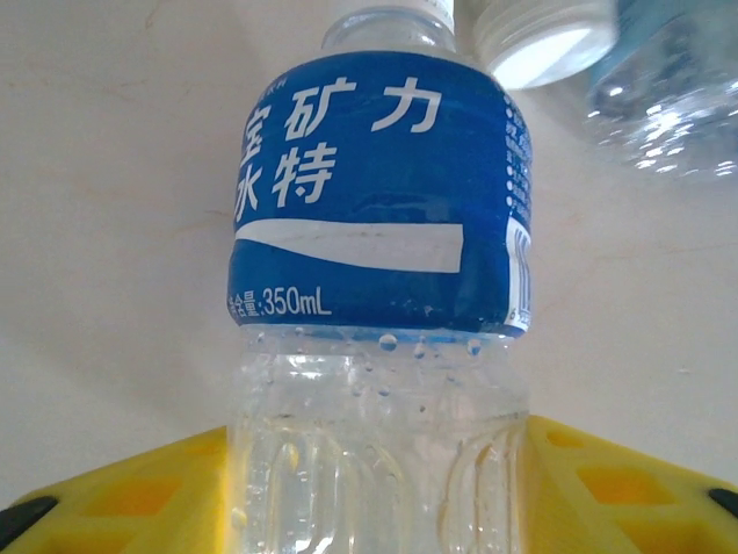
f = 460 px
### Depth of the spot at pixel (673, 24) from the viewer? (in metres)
roughly 0.120 m

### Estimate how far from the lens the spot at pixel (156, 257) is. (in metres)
roughly 0.132 m

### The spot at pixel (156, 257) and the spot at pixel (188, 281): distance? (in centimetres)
roughly 1.2 cm

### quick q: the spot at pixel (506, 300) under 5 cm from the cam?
nope

